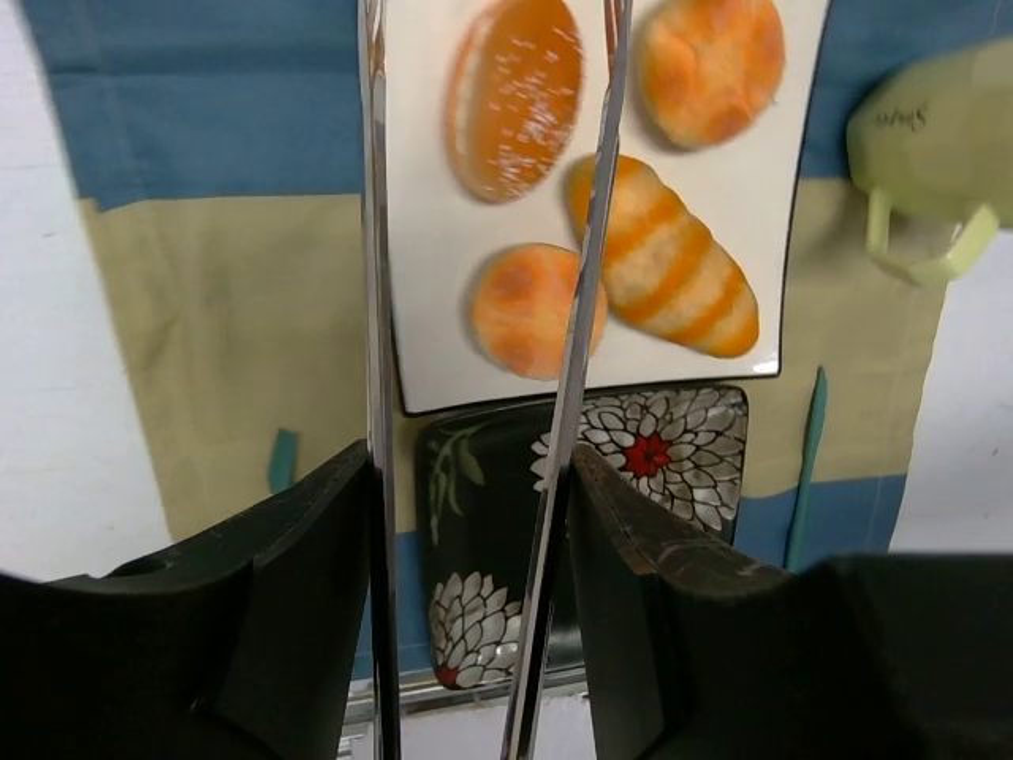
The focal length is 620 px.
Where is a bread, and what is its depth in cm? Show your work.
Location: (518, 70)
Opposite edges: (447, 101), (578, 101)
Size in the image = 578 - 447 = 131 px
Physical size ~ 5.5 cm
Depth = focal length * physical size / size in the image = 620 * 5.5 / 131 = 26.0 cm
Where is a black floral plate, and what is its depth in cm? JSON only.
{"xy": [673, 442], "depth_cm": 36.9}
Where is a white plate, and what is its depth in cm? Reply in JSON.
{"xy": [736, 186], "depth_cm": 31.6}
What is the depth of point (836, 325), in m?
0.364
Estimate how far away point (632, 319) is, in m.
0.312
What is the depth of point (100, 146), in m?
0.266
